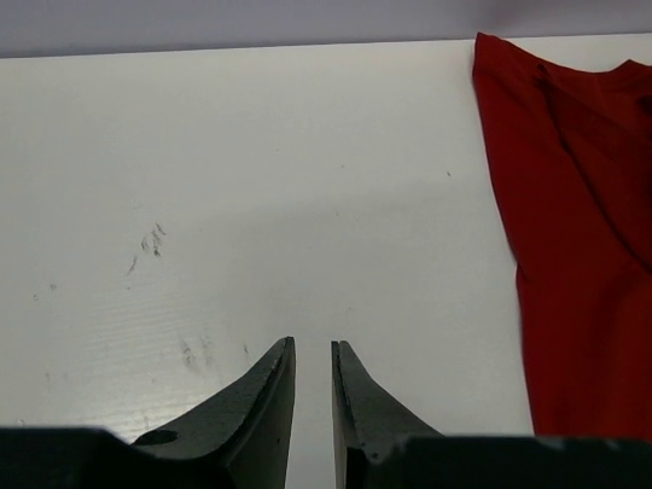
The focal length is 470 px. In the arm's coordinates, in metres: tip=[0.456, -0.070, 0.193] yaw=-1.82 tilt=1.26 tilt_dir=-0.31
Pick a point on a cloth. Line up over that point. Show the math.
Cloth: at (617, 290)
Going straight down, the gripper lands at: (279, 417)
Offset right in the image: about 0.258 m
Offset up in the image: about 0.101 m
Image right, in the arm's axes = (cos(yaw), sin(yaw)) = (cos(-1.82), sin(-1.82)) = (-0.247, -0.969)
Image up, in the arm's axes = (-sin(yaw), cos(yaw)) = (0.969, -0.247)
Move = offset right * image right + offset up * image up = 0.258 * (-0.247, -0.969) + 0.101 * (0.969, -0.247) = (0.034, -0.275) m
New position = tip + move = (0.456, -0.070) + (0.034, -0.275) = (0.490, -0.345) m
Distance to move = sqrt(0.034^2 + (-0.275)^2) = 0.277 m
Lined up before moving (within 0.02 m)? 0.277 >= 0.02, so no
